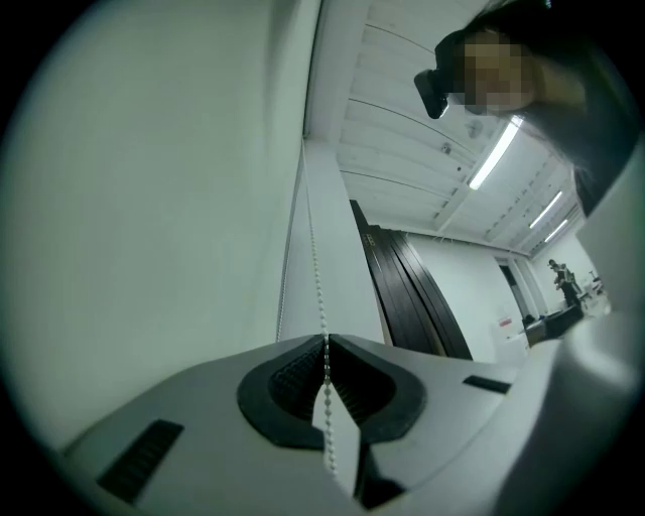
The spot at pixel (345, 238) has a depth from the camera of 0.4 meters.
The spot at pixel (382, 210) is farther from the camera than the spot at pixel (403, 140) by 0.8 meters.
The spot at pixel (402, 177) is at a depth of 1.6 meters.
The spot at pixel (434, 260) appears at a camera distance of 2.0 meters.
